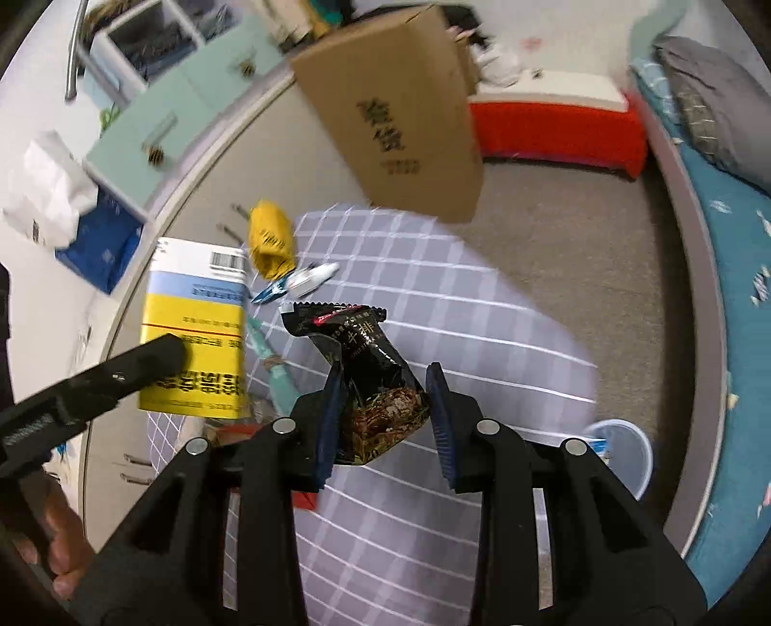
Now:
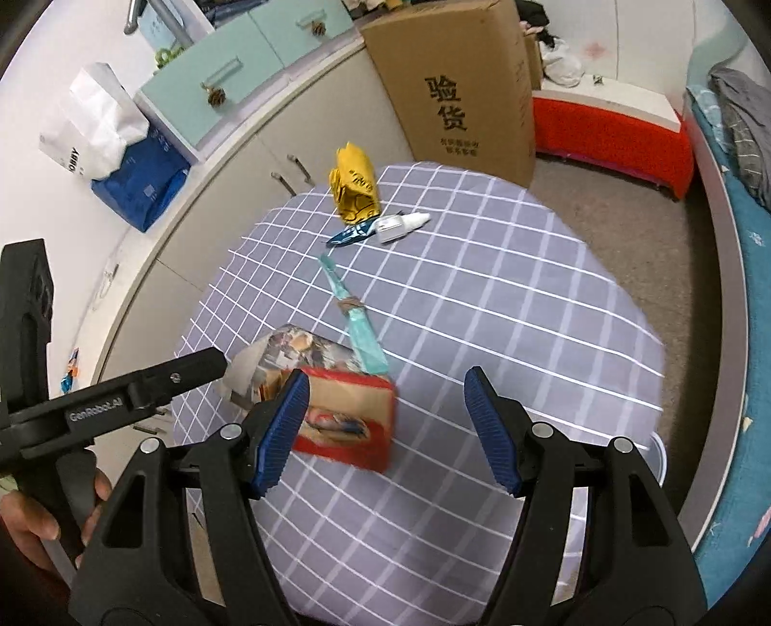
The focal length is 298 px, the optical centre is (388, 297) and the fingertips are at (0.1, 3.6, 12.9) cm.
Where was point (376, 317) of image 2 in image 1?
[295, 371]
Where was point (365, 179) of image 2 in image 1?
[277, 237]
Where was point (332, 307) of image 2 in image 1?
[260, 365]
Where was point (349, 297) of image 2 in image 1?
[271, 356]
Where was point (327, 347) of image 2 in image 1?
[257, 404]
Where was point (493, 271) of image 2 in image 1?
[398, 315]
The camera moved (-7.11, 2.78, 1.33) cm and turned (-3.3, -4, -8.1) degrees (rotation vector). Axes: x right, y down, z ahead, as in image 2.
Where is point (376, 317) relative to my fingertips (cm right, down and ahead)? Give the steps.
Same point in image 1: (295, 371)
Lens distortion: too large to triangulate
Estimated depth ≈ 28.9 cm
Right of the camera = (x − centre x) × depth ÷ focal length = (376 − 388) × 28.9 ÷ 298 = -1.2 cm
Down from the camera = (y − centre y) × depth ÷ focal length = (317 − 297) × 28.9 ÷ 298 = 1.9 cm
From the fingertips = (right, down, depth) − fingertips = (-1.2, 1.9, 28.9) − (0.1, 3.6, 12.9) = (-1.3, -1.7, 16.0) cm
Would closing now pinch that exact spot? no
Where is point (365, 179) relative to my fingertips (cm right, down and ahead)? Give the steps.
Same point in image 1: (277, 237)
Lens distortion: too large to triangulate
Estimated depth ≈ 33.0 cm
Right of the camera ≈ -2.7 cm
Down from the camera ≈ -13.9 cm
From the fingertips = (right, down, depth) − fingertips = (-2.7, -13.9, 33.0) − (0.1, 3.6, 12.9) = (-2.8, -17.5, 20.1) cm
Would closing now pinch that exact spot? no
